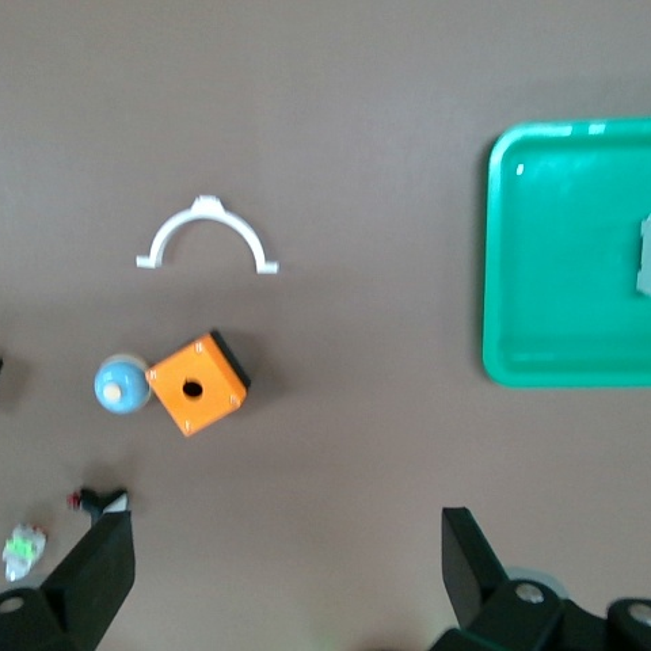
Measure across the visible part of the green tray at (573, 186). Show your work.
Actual span ≈ 26.6 cm
Opposite edges: (617, 120), (617, 385)
Apparent span = 385 - 120 = 265 px
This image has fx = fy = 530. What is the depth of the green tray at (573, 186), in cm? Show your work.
Distance = focal length × actual span / apparent span = 530 × 26.6 / 265 = 53.2 cm
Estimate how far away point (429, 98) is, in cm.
51.9
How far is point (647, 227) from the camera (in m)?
0.518
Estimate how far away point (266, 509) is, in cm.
63.5
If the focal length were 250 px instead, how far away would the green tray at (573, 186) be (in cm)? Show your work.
Distance = focal length × actual span / apparent span = 250 × 26.6 / 265 = 25.1 cm
